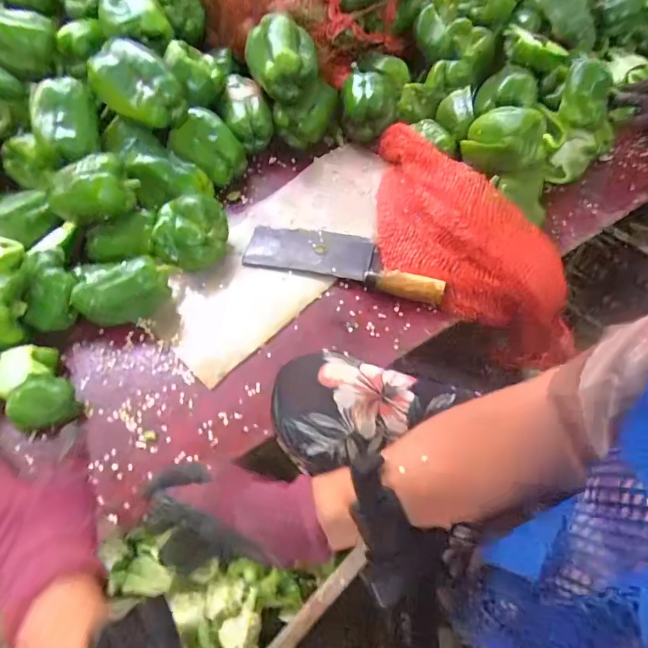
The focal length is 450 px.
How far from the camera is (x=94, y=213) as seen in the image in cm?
54.2

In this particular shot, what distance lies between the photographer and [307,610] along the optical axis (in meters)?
0.457

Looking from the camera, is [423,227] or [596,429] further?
[423,227]

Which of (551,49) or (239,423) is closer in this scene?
(239,423)

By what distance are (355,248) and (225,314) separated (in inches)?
7.54

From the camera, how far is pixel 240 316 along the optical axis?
1.951 feet

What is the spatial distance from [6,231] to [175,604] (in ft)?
1.511

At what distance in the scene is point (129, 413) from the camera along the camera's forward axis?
0.473m

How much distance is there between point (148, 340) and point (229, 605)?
0.297 meters

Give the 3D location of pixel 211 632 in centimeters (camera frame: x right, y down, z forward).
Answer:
(-11.1, 30.6, 44.4)

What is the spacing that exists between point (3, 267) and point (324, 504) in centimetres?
45.2

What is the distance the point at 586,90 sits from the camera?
2.091ft

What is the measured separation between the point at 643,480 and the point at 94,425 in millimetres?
467

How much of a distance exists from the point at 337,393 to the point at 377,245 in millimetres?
283

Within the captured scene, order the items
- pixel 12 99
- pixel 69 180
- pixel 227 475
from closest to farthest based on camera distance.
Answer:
pixel 227 475
pixel 69 180
pixel 12 99

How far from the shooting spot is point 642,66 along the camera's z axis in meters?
0.793

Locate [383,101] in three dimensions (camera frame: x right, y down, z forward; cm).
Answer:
(9.3, -34.7, 70.0)

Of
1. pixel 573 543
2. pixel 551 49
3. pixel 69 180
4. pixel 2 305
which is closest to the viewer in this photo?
pixel 573 543

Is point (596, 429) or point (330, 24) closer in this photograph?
point (596, 429)

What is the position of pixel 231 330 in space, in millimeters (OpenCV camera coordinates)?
(-124, 9, 598)

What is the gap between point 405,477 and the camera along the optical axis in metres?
0.326

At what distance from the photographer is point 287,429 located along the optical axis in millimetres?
373

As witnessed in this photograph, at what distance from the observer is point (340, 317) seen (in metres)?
0.553
